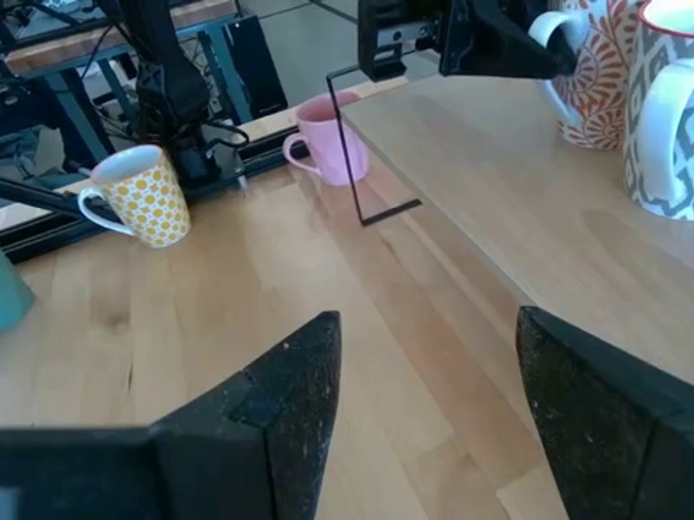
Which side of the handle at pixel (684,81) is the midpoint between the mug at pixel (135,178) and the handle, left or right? left
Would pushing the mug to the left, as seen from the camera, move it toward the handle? no
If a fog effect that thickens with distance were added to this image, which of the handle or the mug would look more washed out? the mug
